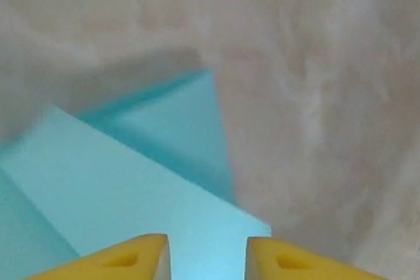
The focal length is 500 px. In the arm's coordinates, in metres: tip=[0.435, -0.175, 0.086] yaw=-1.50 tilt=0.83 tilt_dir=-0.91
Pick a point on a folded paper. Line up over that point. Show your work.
Folded paper: at (125, 176)
Going straight down, the gripper lands at: (58, 195)
Gap right in the picture ≈ 0.020 m
Gap up in the picture ≈ 0.003 m
Picture right, in the arm's axes = (cos(yaw), sin(yaw)) = (cos(-1.50), sin(-1.50)) = (0.071, -0.997)
Picture up, in the arm's axes = (-sin(yaw), cos(yaw)) = (0.997, 0.071)
Move = gap right × picture right + gap up × picture up = 0.020 × (0.071, -0.997) + 0.003 × (0.997, 0.071) = (0.004, -0.020) m
New position = tip + move = (0.435, -0.175) + (0.004, -0.020) = (0.439, -0.195) m
Length of the move = √(0.004² + (-0.020)²) = 0.02040 m
Lined up already (within 0.02 m)? 0.02040 ≥ 0.02, so no
